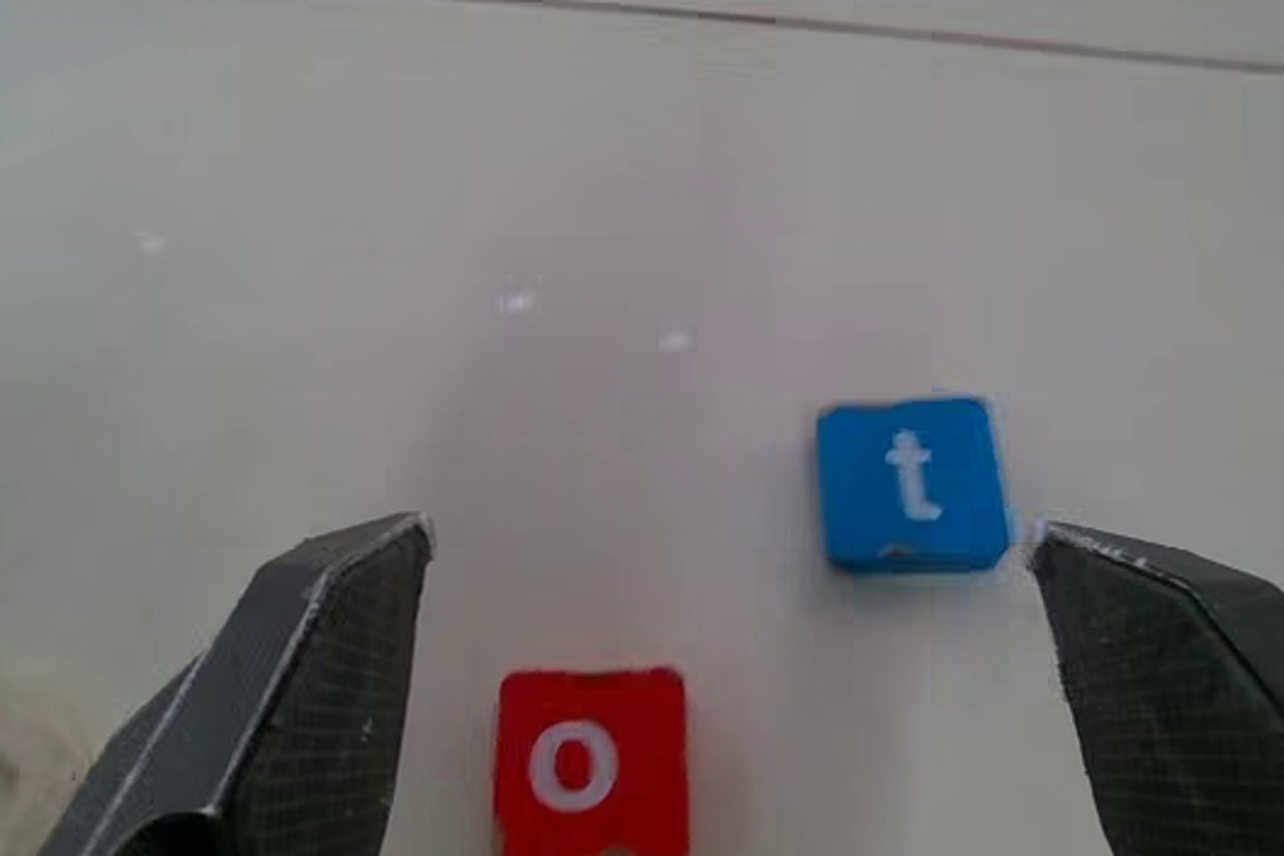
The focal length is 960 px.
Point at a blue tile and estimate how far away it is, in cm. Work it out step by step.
Location: (908, 470)
Edges: (823, 493), (1000, 481)
Span in the image = √((1000 - 823)² + (493 - 481)²) = 177 px
Physical span ≈ 3.2 cm
Depth = focal length × physical span / span in the image = 960 × 3.2 / 177 = 17.4 cm
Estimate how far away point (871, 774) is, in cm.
15.5
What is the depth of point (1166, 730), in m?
0.076
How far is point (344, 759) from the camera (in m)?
0.075
